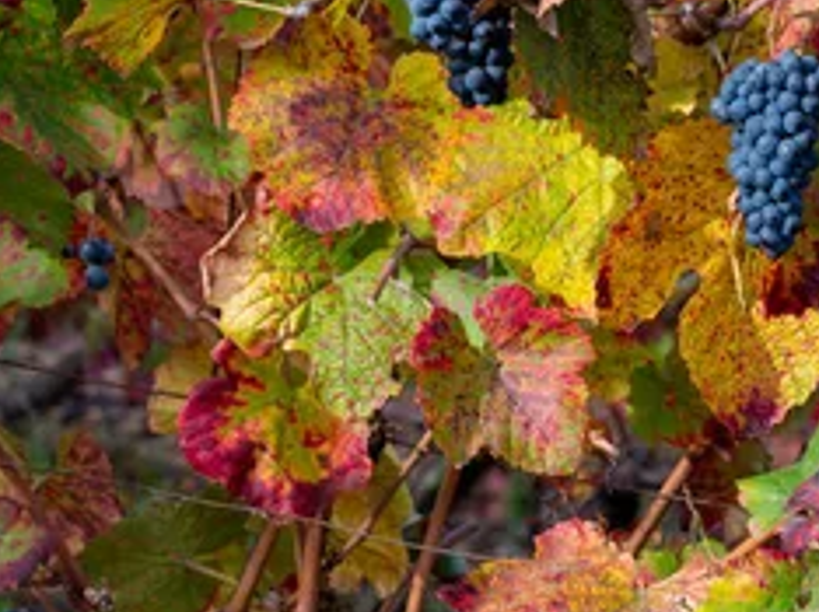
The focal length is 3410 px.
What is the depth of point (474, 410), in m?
1.916
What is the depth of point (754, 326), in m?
1.925
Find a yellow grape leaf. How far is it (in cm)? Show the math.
Position in the image: (526, 201)
Opposite edges: (442, 145), (600, 250)
Span in the image = √((600 − 442)² + (250 − 145)²) = 190 px
Physical span ≈ 10.4 cm
Depth = focal length × physical span ÷ span in the image = 3410 × 10.4 ÷ 190 = 186.7 cm
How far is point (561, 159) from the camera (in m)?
1.876
